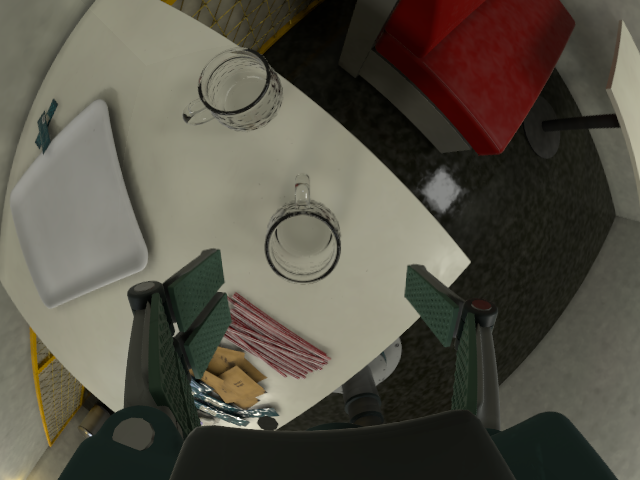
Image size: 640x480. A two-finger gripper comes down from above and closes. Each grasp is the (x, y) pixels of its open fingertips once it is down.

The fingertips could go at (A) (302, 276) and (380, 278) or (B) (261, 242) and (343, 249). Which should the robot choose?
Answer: B

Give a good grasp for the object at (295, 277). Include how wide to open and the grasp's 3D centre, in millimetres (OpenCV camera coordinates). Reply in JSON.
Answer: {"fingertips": [[258, 237], [347, 244]], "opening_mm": 90, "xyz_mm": [-17, 1, 258]}

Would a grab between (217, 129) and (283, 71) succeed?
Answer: Yes

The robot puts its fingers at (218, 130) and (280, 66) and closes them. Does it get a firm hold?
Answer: Yes

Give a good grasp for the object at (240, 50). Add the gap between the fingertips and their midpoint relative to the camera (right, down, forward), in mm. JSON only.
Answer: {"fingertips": [[221, 127], [281, 81]], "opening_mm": 90, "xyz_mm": [-81, -160, 266]}

